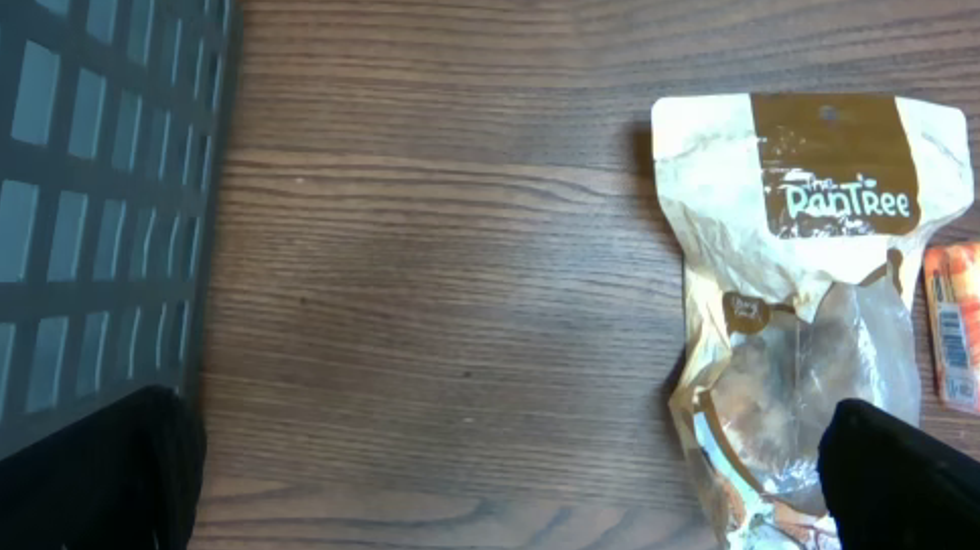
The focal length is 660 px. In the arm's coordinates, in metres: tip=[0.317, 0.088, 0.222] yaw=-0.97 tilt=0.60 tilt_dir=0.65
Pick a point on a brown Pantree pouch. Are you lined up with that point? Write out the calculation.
Brown Pantree pouch: at (812, 181)
Spot straight below the gripper: (517, 331)
Error right in the image ≈ 0.124 m
Error up in the image ≈ 0.066 m
Image right, in the arm's axes = (cos(yaw), sin(yaw)) = (cos(-0.97), sin(-0.97)) = (0.565, -0.825)
Image up, in the arm's axes = (-sin(yaw), cos(yaw)) = (0.825, 0.565)
Move = error right × image right + error up × image up = 0.124 × (0.565, -0.825) + 0.066 × (0.825, 0.565) = (0.125, -0.065) m
New position = tip + move = (0.317, 0.088) + (0.125, -0.065) = (0.442, 0.023) m
Distance to move = √(0.125² + (-0.065)²) = 0.141 m
Lined up (within 0.02 m)? 0.141 ≥ 0.02, so no
